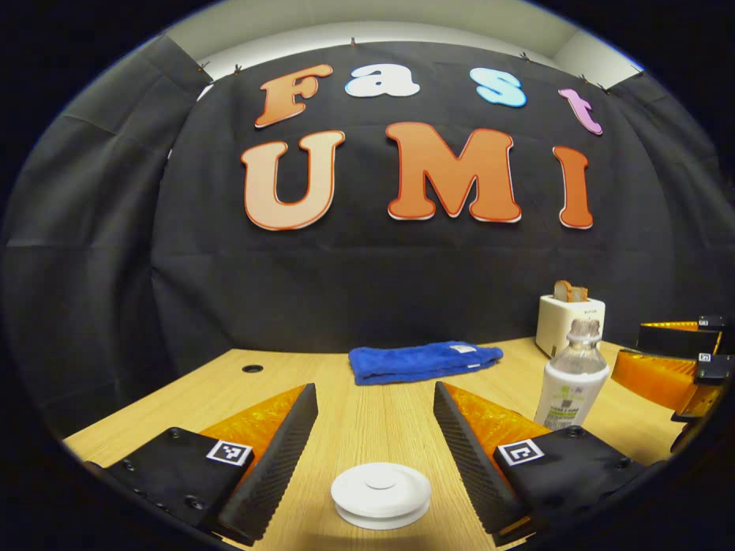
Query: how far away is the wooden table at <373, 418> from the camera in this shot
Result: 363 millimeters
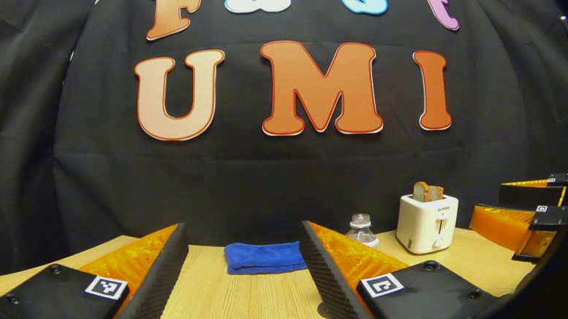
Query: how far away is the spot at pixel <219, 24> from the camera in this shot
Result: 643 millimeters
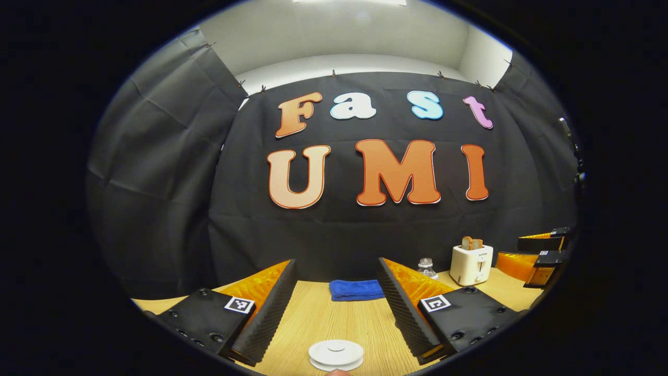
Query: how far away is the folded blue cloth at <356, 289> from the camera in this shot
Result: 502 millimeters
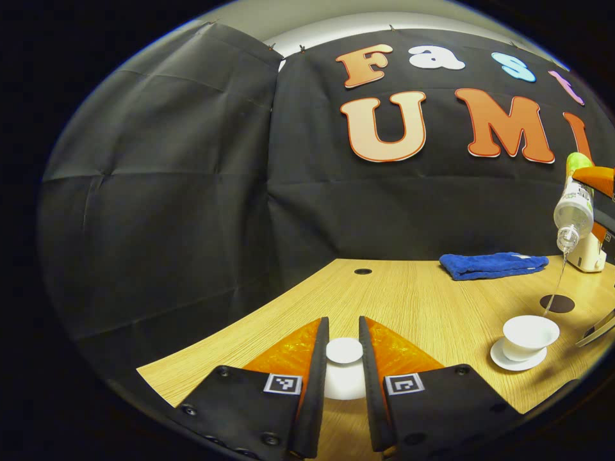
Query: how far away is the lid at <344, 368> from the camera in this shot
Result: 85 millimeters
